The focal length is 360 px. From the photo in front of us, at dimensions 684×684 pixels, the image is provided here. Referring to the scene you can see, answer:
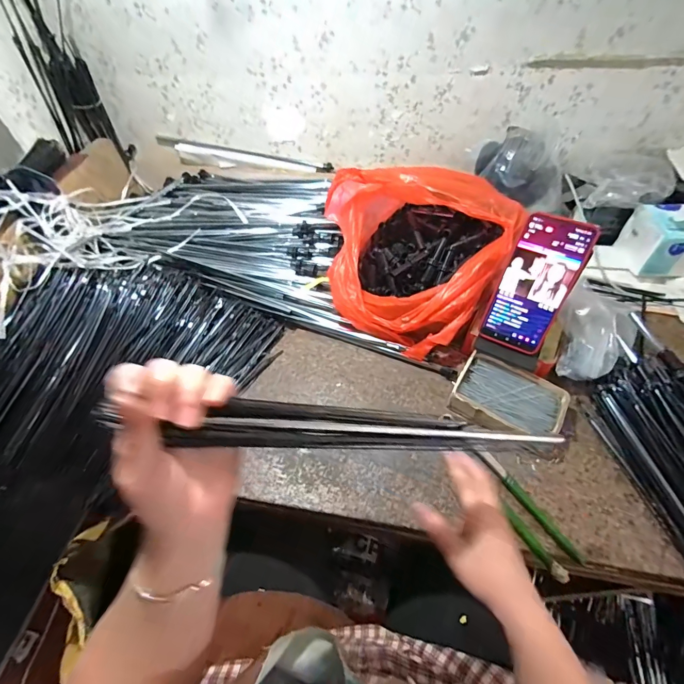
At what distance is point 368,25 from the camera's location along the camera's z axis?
1.888 ft

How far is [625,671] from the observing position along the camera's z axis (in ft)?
2.746

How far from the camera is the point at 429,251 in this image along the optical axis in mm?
567

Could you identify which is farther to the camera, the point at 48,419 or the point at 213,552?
the point at 48,419

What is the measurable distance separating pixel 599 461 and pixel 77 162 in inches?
39.31

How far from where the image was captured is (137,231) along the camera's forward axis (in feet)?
2.170

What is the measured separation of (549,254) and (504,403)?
0.625ft

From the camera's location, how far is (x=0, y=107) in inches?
23.60

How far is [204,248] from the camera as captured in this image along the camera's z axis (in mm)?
666

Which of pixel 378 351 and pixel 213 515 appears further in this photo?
pixel 378 351

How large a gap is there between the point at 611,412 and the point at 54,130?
104.7 cm

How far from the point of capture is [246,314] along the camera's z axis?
57.9 centimetres

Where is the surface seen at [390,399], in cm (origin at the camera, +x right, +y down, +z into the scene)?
(6.8, 8.2, 51.6)

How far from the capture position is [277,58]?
2.071 feet

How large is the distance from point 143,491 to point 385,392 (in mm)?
357

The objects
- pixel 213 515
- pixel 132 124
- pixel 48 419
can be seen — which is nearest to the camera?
pixel 213 515

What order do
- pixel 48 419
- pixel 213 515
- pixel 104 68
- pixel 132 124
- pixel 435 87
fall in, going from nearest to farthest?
pixel 213 515 < pixel 48 419 < pixel 435 87 < pixel 104 68 < pixel 132 124

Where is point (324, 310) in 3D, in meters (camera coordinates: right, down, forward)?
(-0.029, -0.052, 0.610)

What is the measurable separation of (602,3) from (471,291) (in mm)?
459

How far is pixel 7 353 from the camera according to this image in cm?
52.5

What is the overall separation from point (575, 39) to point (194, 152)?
717 millimetres

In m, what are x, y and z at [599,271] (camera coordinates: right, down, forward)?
(0.435, -0.120, 0.613)

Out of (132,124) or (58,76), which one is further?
(132,124)
